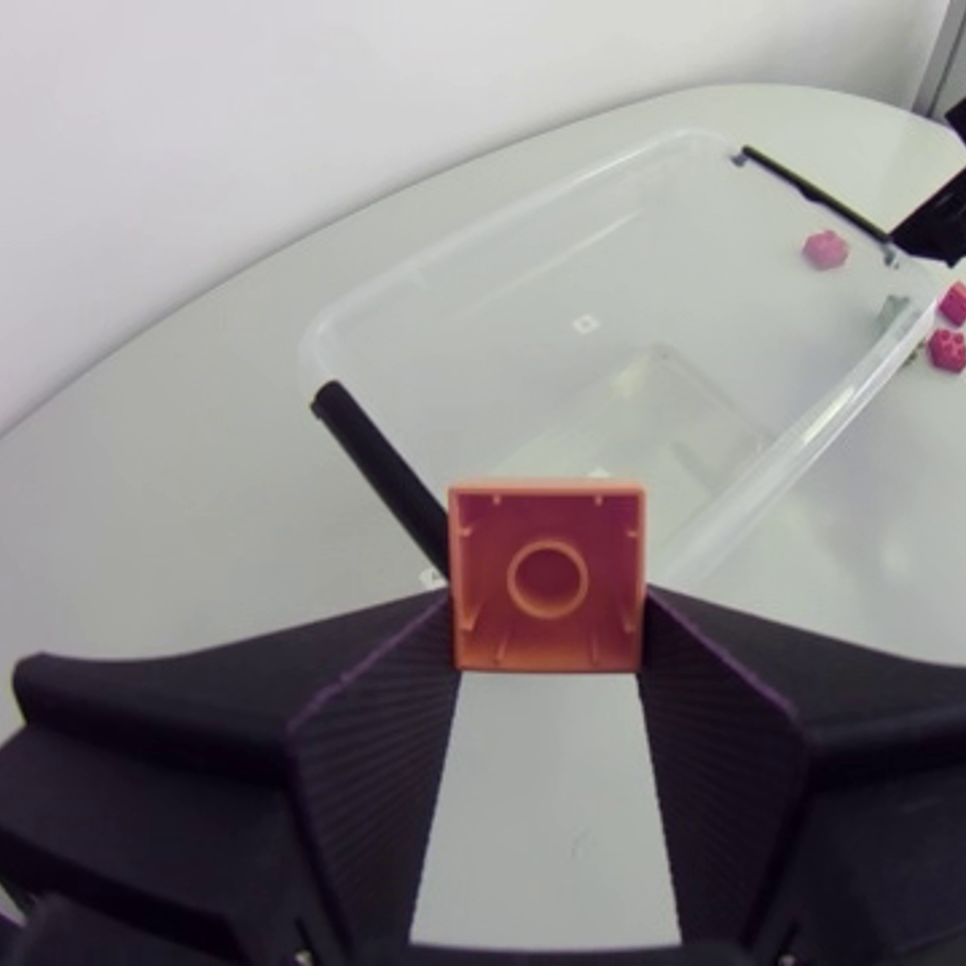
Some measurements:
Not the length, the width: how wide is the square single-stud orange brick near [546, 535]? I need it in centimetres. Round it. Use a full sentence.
In reality, the square single-stud orange brick near [546, 535] is 3 cm wide.
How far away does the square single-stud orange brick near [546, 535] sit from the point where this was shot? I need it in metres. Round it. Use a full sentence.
The depth of the square single-stud orange brick near [546, 535] is 0.10 m.
